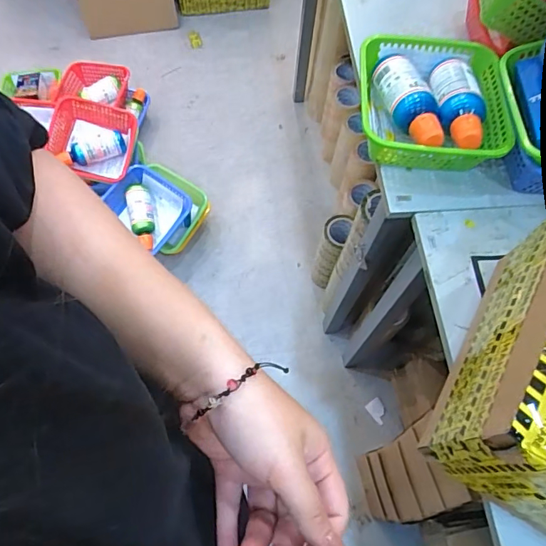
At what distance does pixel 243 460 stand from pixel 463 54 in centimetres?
75.9

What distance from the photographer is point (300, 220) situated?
1.539 m

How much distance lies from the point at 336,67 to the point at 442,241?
41.32 inches

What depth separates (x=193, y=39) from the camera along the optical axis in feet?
6.203

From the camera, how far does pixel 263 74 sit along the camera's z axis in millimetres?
1853

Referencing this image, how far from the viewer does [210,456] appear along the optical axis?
293mm

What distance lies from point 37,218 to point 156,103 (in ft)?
5.245

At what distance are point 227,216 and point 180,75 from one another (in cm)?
68.6

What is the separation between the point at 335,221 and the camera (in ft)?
4.175

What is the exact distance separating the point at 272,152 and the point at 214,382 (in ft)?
5.002

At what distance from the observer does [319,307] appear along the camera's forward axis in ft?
4.649

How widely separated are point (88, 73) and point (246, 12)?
2.642 ft

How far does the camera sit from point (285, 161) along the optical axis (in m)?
1.680

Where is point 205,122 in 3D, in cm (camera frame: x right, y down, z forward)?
(-25.6, -57.2, 173.1)

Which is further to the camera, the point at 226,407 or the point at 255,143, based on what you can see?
the point at 255,143

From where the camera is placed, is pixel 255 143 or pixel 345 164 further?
pixel 255 143

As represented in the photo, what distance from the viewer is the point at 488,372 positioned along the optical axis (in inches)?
17.54

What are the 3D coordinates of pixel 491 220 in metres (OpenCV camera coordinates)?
(0.337, -0.081, 0.702)

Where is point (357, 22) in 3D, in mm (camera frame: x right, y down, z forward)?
(180, -532, 969)

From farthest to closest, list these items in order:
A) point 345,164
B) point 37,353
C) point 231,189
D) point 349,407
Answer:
point 231,189 > point 345,164 > point 349,407 > point 37,353

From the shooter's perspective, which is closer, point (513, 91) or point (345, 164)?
point (513, 91)

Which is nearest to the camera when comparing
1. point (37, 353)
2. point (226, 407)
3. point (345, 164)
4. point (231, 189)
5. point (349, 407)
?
point (37, 353)

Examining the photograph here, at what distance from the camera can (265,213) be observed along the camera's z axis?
1575 millimetres
